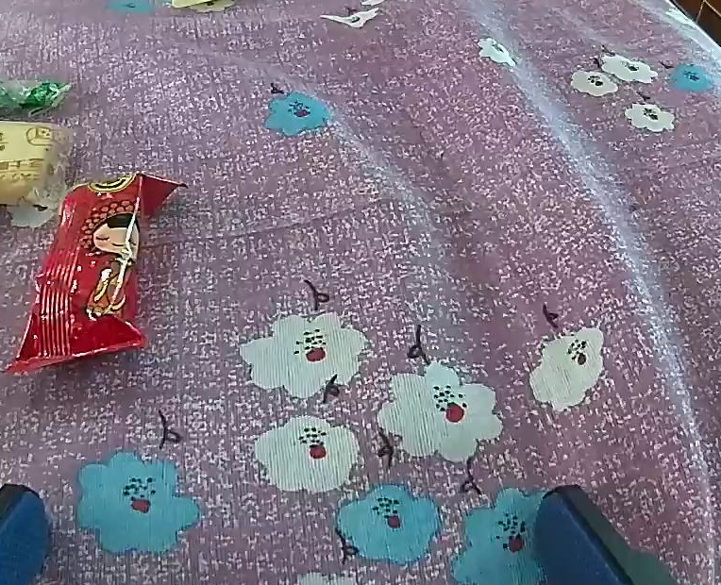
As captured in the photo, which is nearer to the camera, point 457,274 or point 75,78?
point 457,274

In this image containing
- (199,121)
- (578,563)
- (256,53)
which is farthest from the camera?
(256,53)

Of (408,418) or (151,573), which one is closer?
(151,573)

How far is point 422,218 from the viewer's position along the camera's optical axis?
0.158 metres

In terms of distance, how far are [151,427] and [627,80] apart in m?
0.222

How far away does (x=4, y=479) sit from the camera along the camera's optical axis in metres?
0.105

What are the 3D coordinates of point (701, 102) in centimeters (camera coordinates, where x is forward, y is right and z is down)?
(20.7, 14.7, -8.1)

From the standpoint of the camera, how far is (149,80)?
0.196m

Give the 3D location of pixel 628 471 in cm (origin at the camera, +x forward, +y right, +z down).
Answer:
(11.1, 5.8, 3.7)

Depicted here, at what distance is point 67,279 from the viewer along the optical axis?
0.402 feet

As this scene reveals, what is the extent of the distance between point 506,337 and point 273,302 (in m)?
0.057

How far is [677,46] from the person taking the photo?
238mm

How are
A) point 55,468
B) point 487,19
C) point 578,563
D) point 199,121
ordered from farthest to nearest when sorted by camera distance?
point 487,19 → point 199,121 → point 55,468 → point 578,563

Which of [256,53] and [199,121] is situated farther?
[256,53]

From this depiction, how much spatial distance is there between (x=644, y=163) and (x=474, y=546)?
5.73 inches

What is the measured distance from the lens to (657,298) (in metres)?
0.149

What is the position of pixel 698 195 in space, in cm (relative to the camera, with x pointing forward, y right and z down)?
(17.4, 11.7, -3.4)

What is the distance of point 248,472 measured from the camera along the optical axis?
114 millimetres

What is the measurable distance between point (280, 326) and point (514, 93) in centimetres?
11.9

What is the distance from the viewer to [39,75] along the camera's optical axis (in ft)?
0.656

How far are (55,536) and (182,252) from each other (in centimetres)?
8.0

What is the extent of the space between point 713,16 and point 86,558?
1.138 metres

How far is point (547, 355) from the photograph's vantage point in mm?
133
